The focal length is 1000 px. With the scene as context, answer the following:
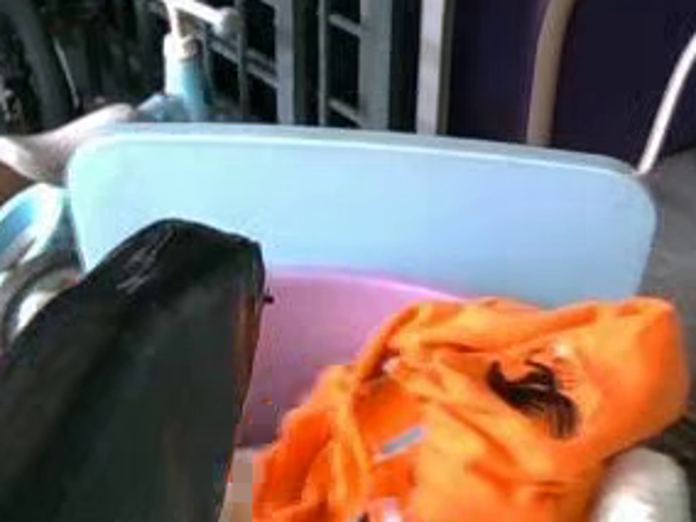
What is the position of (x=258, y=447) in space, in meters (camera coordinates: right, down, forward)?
(-0.047, 0.100, 0.564)

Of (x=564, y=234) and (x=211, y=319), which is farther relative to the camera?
(x=564, y=234)

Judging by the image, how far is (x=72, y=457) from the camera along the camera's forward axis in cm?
6.8

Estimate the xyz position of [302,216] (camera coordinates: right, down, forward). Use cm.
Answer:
(-2.6, -2.8, 62.3)

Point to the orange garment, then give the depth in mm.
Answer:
(459, 457), 428 mm

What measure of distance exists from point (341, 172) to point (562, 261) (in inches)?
5.73

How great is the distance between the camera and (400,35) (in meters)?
1.354

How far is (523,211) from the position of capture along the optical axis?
59.9 centimetres

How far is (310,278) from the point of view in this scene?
0.580 m

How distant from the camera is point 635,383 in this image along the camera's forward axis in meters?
0.425

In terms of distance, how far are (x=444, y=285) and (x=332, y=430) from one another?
14.8 cm

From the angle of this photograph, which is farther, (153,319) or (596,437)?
(596,437)

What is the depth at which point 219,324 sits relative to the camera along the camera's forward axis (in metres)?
0.093

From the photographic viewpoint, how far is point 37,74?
155.9 centimetres

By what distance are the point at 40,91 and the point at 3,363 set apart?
1.571 m

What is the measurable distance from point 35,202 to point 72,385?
4.680 ft

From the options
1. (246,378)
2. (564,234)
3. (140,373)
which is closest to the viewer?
(140,373)

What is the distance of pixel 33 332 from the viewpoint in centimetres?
7.8
